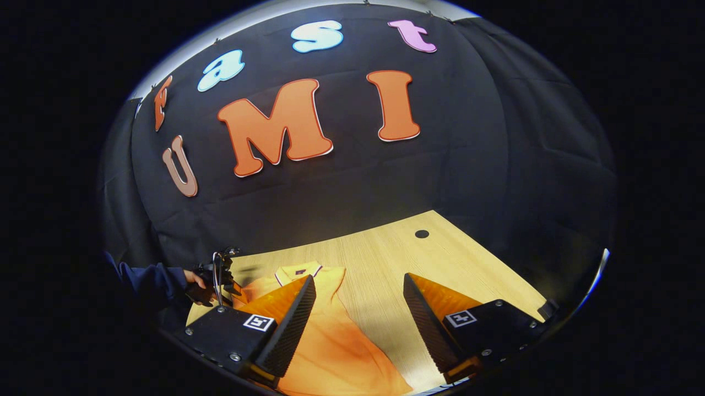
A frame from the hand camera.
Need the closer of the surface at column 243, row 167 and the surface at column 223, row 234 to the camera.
The surface at column 243, row 167.
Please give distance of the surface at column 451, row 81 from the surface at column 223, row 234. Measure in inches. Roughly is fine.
Roughly 47 in.
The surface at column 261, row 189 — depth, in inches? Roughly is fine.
Roughly 22 in.
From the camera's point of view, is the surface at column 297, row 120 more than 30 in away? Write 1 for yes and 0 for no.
0
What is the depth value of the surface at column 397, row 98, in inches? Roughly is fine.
Roughly 19 in.
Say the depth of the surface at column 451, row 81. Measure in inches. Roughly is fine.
Roughly 18 in.
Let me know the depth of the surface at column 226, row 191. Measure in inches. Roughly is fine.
Roughly 21 in.
